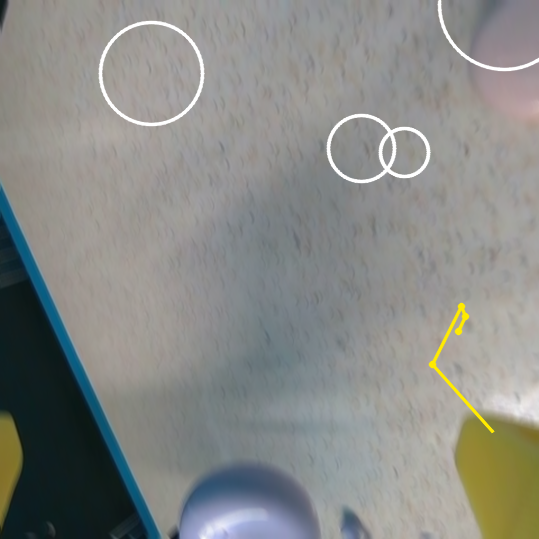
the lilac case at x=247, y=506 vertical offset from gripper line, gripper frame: 5.9 centimetres down
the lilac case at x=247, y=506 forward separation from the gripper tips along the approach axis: 2.6 centimetres
